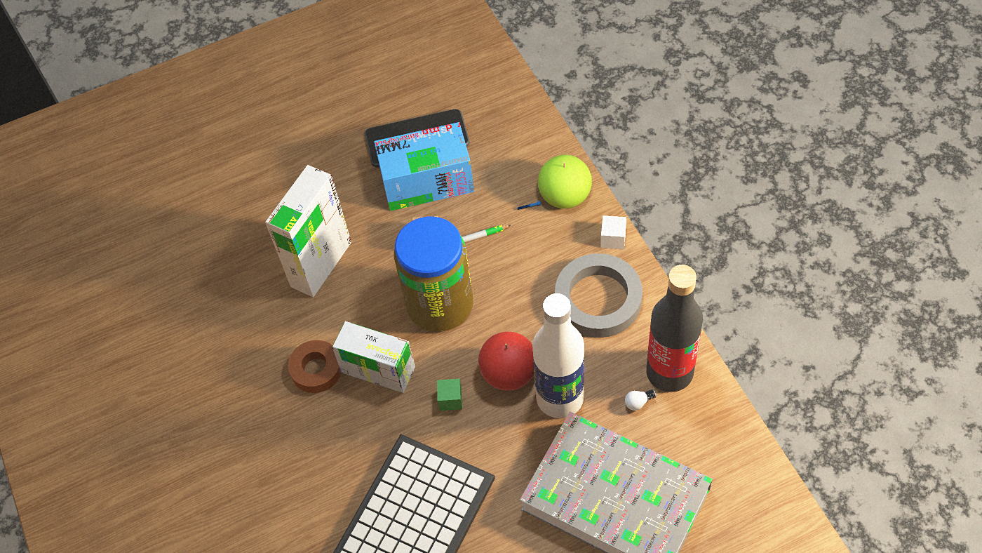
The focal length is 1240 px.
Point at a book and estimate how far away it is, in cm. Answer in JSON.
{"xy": [614, 491], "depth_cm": 145.1}
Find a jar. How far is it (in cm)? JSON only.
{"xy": [433, 274], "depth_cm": 149.3}
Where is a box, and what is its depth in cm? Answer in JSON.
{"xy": [424, 166], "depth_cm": 166.3}
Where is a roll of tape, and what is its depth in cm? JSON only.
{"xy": [610, 270], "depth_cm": 162.7}
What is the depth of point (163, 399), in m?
1.59
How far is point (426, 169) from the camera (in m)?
1.66
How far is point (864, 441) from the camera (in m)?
2.33
